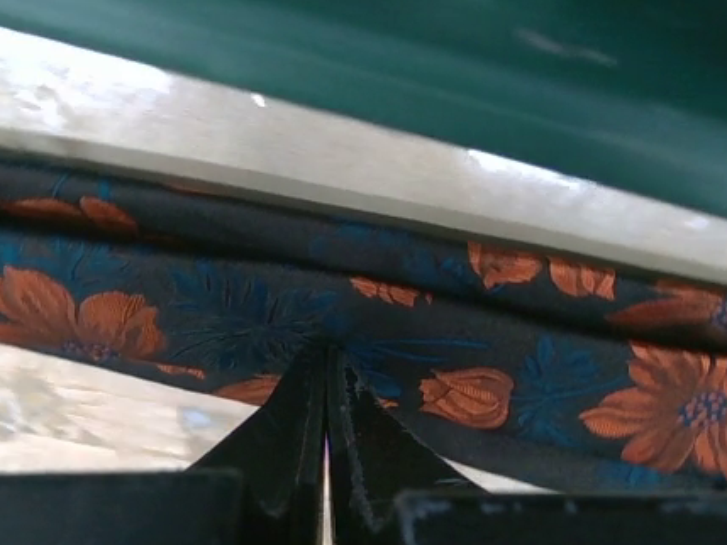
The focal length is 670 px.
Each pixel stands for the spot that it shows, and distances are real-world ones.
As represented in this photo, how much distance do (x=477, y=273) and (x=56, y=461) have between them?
0.12m

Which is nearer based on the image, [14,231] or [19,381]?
[14,231]

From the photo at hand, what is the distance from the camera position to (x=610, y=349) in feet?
0.45

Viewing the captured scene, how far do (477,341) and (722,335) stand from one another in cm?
5.1

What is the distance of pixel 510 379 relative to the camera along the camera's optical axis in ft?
0.47

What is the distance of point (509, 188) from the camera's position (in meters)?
0.13

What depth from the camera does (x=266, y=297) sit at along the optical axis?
0.446 feet

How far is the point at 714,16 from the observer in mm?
111

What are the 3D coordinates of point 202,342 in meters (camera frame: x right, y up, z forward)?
(-0.035, -0.015, 0.142)

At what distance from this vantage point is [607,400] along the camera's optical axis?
143 millimetres

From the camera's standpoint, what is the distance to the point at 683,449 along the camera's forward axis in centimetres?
14.9

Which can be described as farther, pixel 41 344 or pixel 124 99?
pixel 41 344

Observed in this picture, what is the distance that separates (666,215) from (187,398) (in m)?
0.11

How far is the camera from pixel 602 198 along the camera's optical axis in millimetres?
131

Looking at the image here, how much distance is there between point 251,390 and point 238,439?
60 millimetres

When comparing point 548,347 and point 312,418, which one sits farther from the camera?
point 548,347

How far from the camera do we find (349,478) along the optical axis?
7.8 centimetres

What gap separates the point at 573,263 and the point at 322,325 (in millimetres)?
52

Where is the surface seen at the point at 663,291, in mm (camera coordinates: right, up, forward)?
(60, -4, 135)

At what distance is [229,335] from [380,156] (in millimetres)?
50

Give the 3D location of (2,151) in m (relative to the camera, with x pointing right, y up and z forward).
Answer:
(-0.071, 0.024, 0.128)

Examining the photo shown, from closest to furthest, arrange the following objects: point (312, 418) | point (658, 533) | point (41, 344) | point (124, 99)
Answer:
point (658, 533)
point (312, 418)
point (124, 99)
point (41, 344)

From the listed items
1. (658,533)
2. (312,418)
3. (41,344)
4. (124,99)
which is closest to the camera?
(658,533)
